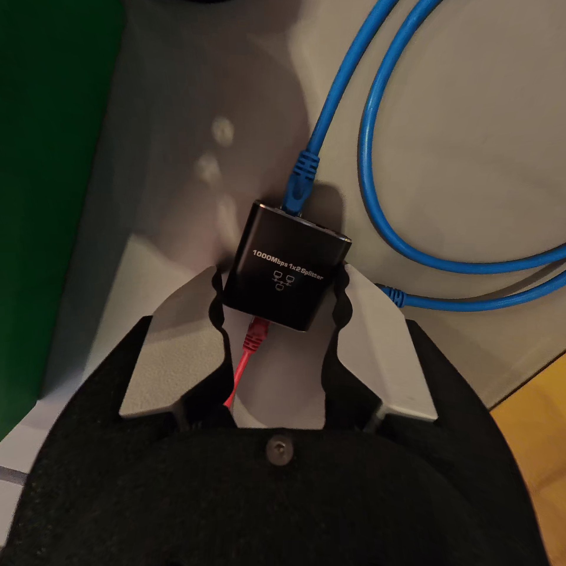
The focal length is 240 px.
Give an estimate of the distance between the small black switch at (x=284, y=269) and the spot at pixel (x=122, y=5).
Roughly 12 cm
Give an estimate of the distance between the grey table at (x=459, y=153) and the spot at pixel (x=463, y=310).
Roughly 9 cm
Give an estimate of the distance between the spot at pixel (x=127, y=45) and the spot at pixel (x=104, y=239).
Roughly 9 cm
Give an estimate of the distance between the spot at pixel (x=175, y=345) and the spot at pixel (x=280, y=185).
Roughly 9 cm
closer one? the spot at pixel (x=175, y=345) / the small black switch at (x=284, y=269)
The spot at pixel (x=175, y=345)
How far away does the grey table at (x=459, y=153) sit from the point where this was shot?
Roughly 12 cm
